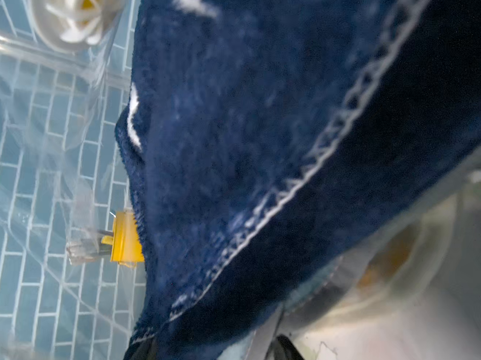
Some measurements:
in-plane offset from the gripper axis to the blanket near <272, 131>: right by 1.5 cm, then up by 7.6 cm
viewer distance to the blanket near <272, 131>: 5.8 cm
